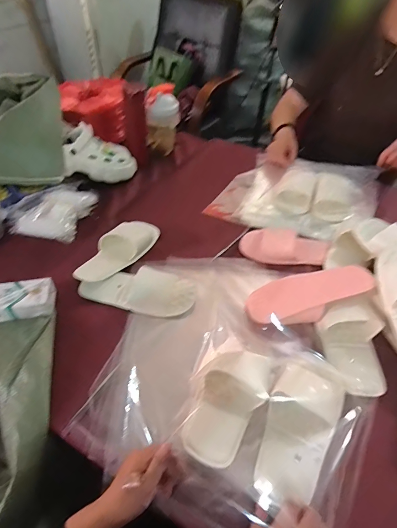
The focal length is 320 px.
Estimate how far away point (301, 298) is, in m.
0.605
